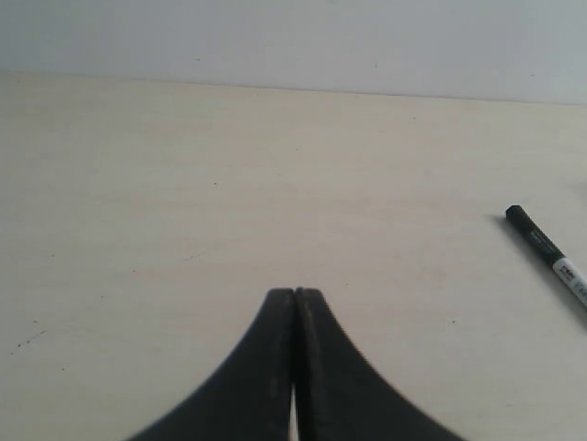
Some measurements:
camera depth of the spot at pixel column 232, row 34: 0.596 m
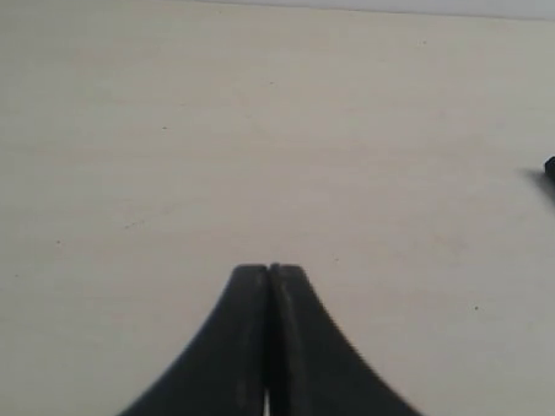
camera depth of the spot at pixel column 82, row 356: 0.303 m
